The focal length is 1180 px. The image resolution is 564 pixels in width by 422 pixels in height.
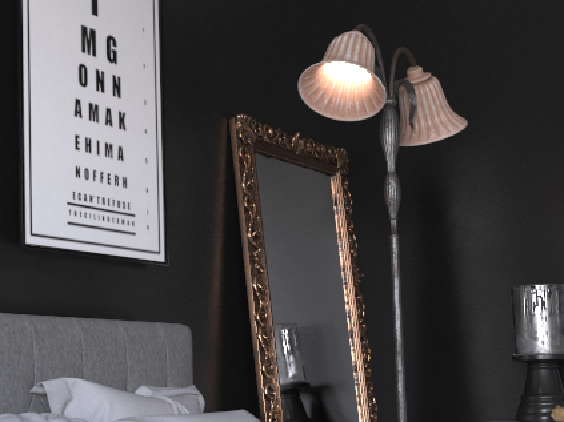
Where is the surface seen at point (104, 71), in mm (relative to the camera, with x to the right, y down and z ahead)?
(-619, -487, 4116)

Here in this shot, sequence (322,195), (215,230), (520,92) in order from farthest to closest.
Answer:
(520,92)
(322,195)
(215,230)

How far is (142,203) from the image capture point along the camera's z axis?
13.9ft

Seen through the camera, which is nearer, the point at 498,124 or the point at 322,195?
the point at 322,195

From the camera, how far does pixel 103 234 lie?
4008mm

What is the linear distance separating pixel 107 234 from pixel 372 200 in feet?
7.49

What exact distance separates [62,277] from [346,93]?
129cm

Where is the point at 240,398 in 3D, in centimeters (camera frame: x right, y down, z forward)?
(-17, 76, 475)

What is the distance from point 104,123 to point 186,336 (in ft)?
2.65

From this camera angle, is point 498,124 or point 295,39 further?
point 498,124

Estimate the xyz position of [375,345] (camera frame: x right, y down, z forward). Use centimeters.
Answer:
(46, 67, 590)

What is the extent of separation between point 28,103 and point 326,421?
2084 millimetres

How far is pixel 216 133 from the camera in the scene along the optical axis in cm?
481

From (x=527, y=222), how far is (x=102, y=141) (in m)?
2.56

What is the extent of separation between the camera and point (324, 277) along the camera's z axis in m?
5.33

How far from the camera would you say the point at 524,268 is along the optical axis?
583cm

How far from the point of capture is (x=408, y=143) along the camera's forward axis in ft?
16.2

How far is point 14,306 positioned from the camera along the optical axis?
365 cm

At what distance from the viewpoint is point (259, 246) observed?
4.84m

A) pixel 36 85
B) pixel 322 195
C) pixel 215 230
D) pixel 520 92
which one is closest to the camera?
pixel 36 85

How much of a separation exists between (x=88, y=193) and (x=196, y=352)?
34.6 inches

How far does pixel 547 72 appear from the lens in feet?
19.3

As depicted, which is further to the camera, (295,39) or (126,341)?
(295,39)
